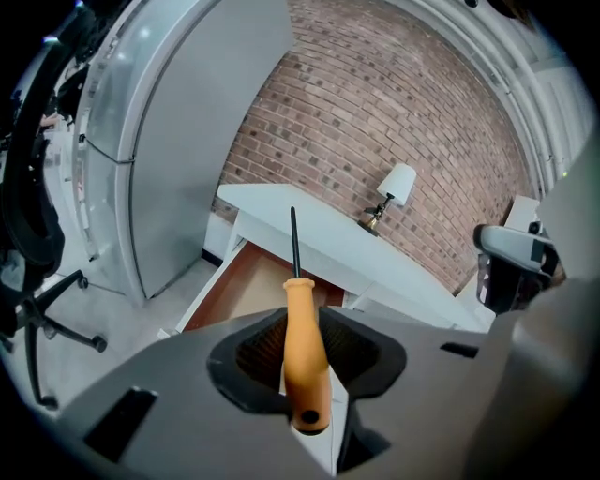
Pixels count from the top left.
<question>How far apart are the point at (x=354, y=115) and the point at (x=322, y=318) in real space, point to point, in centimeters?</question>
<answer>89.7 cm</answer>
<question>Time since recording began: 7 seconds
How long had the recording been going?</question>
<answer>7 seconds</answer>
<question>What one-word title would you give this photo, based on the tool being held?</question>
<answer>Screwdriver</answer>
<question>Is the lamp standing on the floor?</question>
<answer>No, it is standing on top of the white furniture.</answer>
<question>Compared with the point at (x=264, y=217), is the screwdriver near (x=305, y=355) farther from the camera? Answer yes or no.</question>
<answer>No</answer>
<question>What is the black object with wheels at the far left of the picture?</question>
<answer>It is an office chair.</answer>
